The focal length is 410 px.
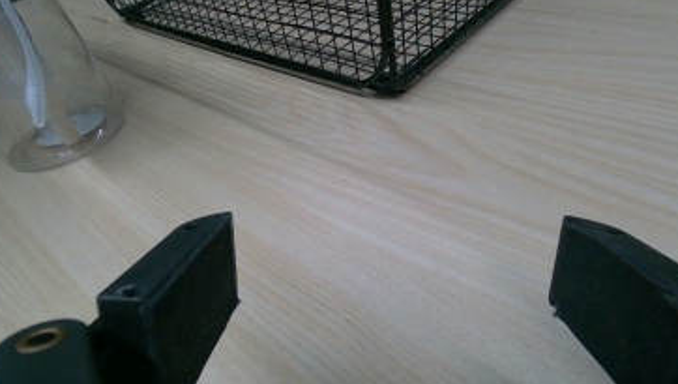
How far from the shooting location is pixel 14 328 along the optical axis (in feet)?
0.529

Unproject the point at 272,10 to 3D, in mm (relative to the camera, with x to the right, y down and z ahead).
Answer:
(-56, -155, 354)

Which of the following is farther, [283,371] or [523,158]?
[523,158]

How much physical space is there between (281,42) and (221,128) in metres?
0.101

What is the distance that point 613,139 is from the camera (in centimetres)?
17.3

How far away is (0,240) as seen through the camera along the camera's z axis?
0.201 m

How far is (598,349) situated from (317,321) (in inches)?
3.32

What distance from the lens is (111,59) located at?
1.129 ft

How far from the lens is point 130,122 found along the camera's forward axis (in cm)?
26.3

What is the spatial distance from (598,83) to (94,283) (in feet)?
0.832

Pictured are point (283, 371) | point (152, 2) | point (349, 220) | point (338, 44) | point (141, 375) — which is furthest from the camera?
point (152, 2)

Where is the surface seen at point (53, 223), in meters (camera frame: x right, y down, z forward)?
(-0.140, 0.016, 0.203)

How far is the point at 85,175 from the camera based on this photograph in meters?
0.229

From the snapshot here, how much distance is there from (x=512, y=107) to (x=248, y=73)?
172mm

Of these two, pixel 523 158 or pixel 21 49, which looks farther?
pixel 21 49

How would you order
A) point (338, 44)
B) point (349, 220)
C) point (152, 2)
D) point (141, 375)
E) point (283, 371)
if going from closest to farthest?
point (141, 375)
point (283, 371)
point (349, 220)
point (338, 44)
point (152, 2)

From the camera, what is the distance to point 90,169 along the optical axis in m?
0.232

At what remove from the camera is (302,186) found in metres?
0.189

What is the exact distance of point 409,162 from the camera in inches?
7.38

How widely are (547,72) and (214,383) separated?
0.712 feet

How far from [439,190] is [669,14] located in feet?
0.654

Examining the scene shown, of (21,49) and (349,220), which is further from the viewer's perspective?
(21,49)

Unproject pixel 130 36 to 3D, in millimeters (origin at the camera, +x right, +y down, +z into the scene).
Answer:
(-187, -140, 375)
